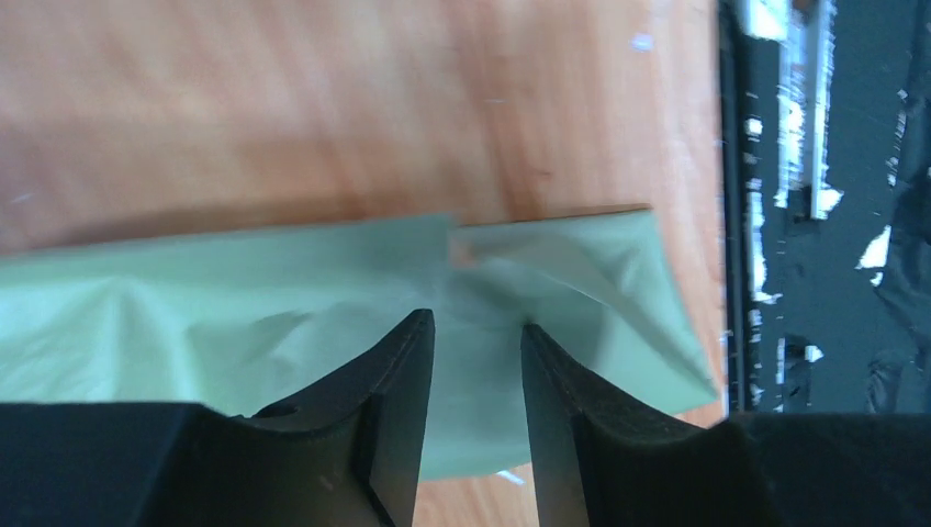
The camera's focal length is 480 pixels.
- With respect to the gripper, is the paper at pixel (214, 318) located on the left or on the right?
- left
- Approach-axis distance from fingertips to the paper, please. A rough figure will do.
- 25 mm
